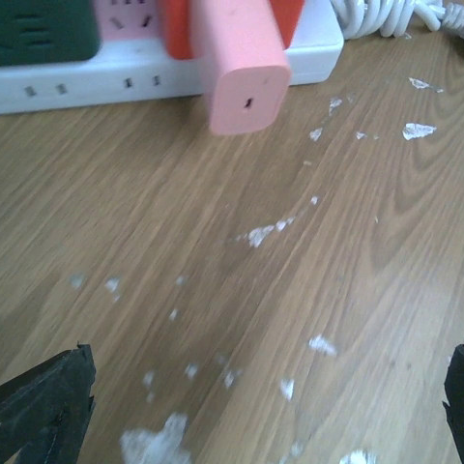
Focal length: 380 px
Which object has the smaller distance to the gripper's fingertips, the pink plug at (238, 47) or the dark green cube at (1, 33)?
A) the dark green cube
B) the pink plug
B) the pink plug
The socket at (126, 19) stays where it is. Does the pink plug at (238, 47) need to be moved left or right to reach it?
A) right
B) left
B) left
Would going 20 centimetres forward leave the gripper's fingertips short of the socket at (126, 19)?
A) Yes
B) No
B) No
